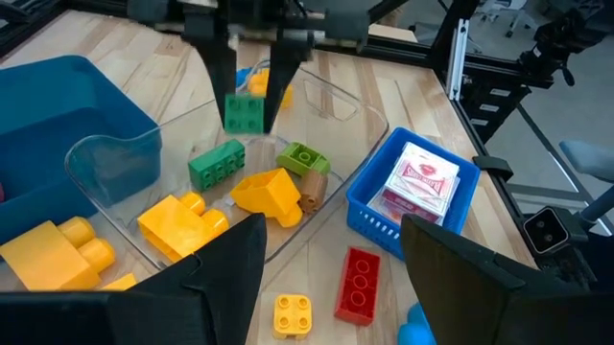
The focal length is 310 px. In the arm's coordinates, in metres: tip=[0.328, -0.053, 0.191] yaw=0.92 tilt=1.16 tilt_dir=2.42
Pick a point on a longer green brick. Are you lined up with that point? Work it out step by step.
Longer green brick: at (215, 164)
Where the gripper would land if it went straight down: below the picture
Gap right in the picture ≈ -0.090 m
Gap up in the picture ≈ 0.188 m
Picture right, in the arm's axes = (cos(yaw), sin(yaw)) = (cos(0.92), sin(0.92)) = (0.606, 0.796)
Picture up, in the arm's axes = (-sin(yaw), cos(yaw)) = (-0.796, 0.606)
Move = gap right · picture right + gap up · picture up = -0.090 · (0.606, 0.796) + 0.188 · (-0.796, 0.606) = (-0.204, 0.042) m
Goal = tip + move = (0.328, -0.053) + (-0.204, 0.042) = (0.124, -0.011) m
Length of the move = √((-0.204)² + 0.042²) = 0.208 m
Lined up (within 0.02 m)? 0.208 ≥ 0.02, so no
